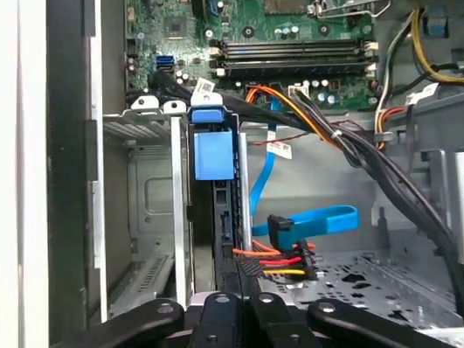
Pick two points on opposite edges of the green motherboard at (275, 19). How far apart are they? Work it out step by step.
True span ≈ 24.1 cm
Opposite edges: (127, 19), (371, 19)
Span in pixels = 371 − 127 = 244 px
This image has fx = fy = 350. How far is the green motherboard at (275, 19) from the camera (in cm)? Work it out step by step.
Distance from the camera = focal length × true span / span in pixels = 350 × 24.1 / 244 = 34.6 cm
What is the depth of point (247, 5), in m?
0.343
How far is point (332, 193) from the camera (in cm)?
34.9
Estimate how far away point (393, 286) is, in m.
0.261
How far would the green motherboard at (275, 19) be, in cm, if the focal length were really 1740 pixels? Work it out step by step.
Distance from the camera = focal length × true span / span in pixels = 1740 × 24.1 / 244 = 171.9 cm
